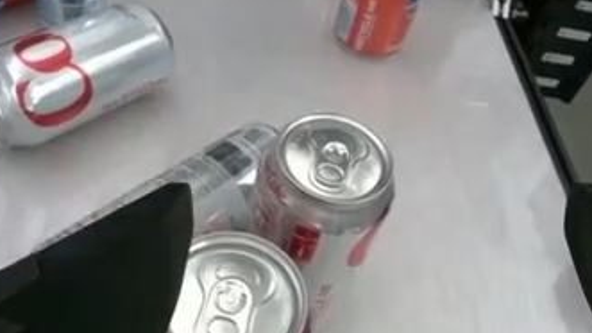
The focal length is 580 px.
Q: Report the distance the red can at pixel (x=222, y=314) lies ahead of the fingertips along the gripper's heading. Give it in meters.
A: 0.062 meters or so.
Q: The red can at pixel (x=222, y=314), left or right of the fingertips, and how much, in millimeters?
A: Close to 43 millimeters to the left.
